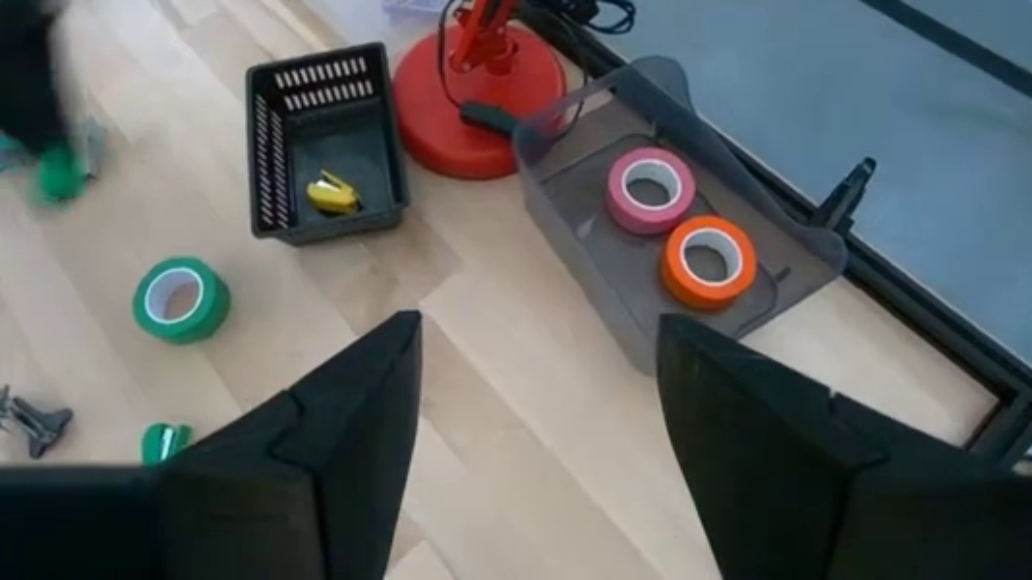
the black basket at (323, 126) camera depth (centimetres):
53.9
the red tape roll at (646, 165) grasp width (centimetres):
6.3
